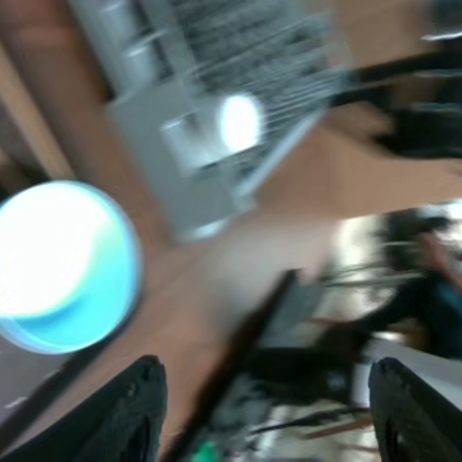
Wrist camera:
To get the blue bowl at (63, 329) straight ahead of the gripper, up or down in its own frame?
down

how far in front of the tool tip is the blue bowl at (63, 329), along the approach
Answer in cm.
around 18.1 cm

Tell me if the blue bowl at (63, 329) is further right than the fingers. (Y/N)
N

